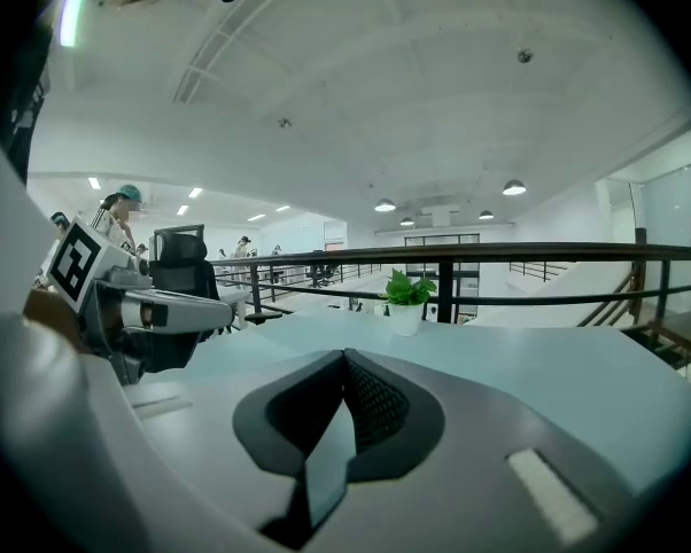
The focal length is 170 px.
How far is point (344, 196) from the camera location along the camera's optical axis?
4617 mm

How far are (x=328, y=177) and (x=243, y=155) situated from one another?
2.099 m

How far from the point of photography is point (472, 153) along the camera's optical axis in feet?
9.787

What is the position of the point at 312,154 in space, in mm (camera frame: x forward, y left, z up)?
(3236, 715, 2639)

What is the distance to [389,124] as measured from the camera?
2.541 meters

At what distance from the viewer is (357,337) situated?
1.628 feet

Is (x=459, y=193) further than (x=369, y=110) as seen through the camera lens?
Yes

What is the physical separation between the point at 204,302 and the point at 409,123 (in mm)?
3949

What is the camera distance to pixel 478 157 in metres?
3.081

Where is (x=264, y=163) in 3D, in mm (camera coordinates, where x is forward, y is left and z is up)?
(2613, 1469, 2022)

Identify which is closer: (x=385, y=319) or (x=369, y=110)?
(x=385, y=319)

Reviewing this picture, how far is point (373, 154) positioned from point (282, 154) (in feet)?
6.712

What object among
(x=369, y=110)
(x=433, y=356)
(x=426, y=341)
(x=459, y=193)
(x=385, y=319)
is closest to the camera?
(x=433, y=356)

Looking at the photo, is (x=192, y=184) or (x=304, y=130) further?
(x=304, y=130)

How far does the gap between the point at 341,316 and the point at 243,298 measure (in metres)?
0.928

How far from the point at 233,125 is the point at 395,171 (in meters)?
3.903

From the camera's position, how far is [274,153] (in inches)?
104.07

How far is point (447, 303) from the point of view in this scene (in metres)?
0.680

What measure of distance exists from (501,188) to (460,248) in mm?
6436

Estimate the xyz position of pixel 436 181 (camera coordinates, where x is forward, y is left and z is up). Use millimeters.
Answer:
(4516, -2794, 2865)

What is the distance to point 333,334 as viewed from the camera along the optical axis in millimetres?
525

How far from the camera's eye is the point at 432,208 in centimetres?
546.1

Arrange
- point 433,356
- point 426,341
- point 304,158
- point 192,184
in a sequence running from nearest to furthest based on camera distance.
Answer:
point 433,356 → point 426,341 → point 192,184 → point 304,158
